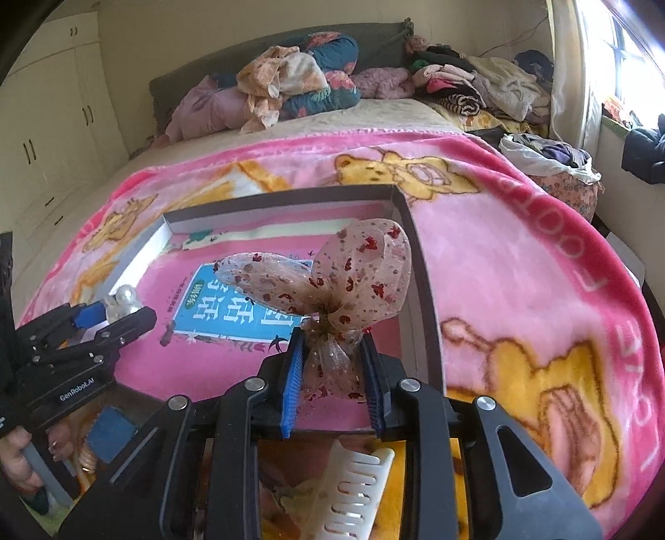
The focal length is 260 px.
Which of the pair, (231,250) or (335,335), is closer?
(335,335)

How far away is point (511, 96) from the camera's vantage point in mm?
846

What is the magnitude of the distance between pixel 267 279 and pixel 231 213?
212 mm

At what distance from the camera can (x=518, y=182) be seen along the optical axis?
0.838ft

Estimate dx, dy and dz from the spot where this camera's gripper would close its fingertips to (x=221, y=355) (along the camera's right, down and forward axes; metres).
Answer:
(-0.079, 0.023, 0.037)

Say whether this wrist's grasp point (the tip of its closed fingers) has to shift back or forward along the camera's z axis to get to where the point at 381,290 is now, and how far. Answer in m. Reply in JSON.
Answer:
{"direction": "back", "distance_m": 0.027}

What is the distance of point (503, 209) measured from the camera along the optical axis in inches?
9.99

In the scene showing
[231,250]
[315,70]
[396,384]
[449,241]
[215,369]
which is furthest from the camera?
[315,70]

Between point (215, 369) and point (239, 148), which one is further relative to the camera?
point (239, 148)

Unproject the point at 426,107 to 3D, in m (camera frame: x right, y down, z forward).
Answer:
(0.411, -0.706, 0.870)

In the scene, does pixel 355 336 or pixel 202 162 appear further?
pixel 202 162

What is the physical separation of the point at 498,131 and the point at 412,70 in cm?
63.4

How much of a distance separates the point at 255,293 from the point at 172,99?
234.0 centimetres

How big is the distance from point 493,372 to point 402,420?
109 mm

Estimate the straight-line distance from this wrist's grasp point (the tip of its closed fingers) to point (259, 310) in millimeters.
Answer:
84

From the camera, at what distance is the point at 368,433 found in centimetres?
8.8

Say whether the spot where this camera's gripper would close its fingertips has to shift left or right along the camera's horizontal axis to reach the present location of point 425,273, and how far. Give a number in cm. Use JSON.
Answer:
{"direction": "right", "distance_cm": 5.8}

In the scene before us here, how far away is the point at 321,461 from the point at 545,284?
0.23 metres

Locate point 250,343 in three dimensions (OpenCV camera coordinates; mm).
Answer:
(-57, 50, 172)

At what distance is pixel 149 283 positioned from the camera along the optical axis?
240 mm

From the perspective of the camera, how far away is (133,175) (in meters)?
0.57

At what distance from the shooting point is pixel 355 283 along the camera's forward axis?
10.6cm

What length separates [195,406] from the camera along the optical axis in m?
0.07

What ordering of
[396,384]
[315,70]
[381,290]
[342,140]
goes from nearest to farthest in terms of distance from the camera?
1. [396,384]
2. [381,290]
3. [342,140]
4. [315,70]

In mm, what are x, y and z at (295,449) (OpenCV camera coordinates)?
(-19, 99, 117)

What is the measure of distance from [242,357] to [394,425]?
130 millimetres

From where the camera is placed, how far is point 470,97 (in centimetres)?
96.1
